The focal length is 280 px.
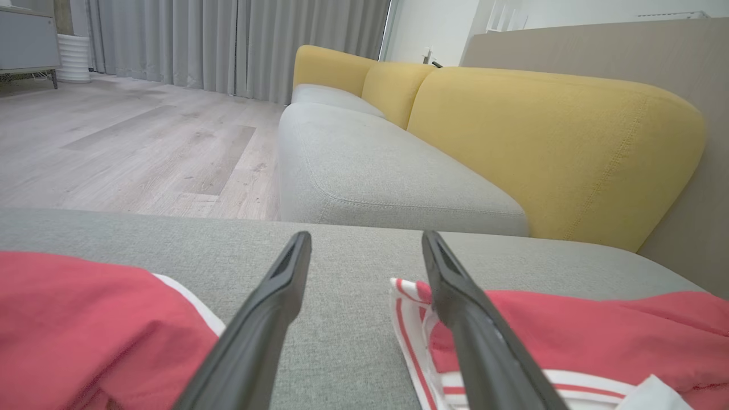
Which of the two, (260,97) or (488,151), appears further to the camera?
(260,97)

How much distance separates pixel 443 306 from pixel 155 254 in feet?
0.796

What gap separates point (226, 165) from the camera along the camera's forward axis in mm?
1352

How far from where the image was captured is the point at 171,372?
0.382 ft

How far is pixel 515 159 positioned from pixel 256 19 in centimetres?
321.4

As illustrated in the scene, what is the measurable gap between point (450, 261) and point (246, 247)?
0.222 m

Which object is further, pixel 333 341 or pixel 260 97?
pixel 260 97

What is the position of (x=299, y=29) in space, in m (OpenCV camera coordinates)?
(-0.716, -2.056, 2.973)

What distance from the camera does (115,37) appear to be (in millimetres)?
2610

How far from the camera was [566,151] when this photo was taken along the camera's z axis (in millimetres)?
656

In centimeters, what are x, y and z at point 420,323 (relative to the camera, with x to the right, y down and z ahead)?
(3.3, 6.4, 16.7)

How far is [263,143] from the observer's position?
1771 millimetres

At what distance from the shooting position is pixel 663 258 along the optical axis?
68.6cm

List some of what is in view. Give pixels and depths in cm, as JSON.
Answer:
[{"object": "pale wooden floor", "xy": [126, 148], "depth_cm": 127.5}]

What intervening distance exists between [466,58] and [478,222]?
145.5 centimetres

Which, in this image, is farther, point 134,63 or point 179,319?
point 134,63

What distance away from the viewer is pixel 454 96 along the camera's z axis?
1.149m

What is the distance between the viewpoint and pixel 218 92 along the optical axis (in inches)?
121.10
